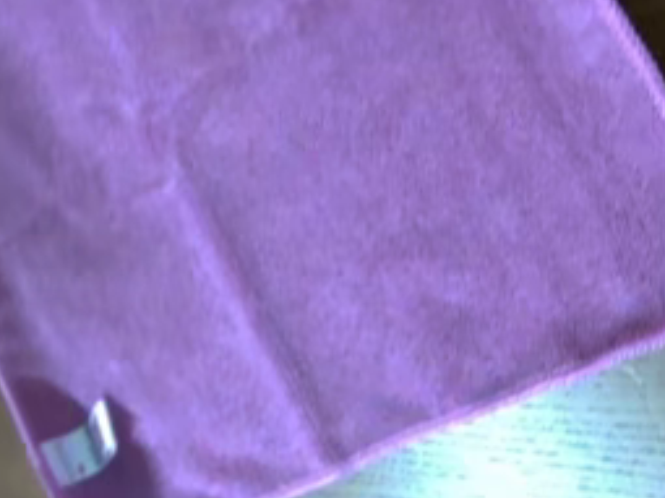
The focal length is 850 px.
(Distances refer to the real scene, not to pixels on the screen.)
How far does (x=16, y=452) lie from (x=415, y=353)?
0.706 feet

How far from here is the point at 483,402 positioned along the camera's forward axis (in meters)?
0.278

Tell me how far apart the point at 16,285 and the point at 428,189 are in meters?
0.201

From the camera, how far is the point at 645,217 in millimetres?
235

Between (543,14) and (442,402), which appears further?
(442,402)

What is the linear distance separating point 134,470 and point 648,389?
0.692 ft

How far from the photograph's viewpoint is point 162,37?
0.306m

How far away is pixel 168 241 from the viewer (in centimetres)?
32.8

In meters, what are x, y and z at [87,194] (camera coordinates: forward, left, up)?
(0.342, 0.098, 0.023)

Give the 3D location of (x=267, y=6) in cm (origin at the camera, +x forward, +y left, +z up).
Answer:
(28.2, 2.2, 8.3)

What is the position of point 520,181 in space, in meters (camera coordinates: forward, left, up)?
(0.256, -0.057, 0.021)

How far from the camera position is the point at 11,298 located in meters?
0.379

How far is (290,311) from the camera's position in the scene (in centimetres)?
30.9

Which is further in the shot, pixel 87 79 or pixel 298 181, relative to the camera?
pixel 87 79

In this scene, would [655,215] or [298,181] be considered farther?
[298,181]

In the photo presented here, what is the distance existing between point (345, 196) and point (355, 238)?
1.5 cm

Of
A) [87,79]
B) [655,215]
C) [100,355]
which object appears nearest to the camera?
[655,215]

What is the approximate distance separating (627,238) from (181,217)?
163 millimetres

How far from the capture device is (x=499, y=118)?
0.254 metres

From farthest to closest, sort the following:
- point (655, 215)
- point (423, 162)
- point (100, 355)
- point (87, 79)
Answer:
point (100, 355)
point (87, 79)
point (423, 162)
point (655, 215)

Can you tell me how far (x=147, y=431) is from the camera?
0.357 metres

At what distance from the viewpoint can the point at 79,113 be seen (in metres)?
0.335

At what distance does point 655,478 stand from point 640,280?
0.214 ft
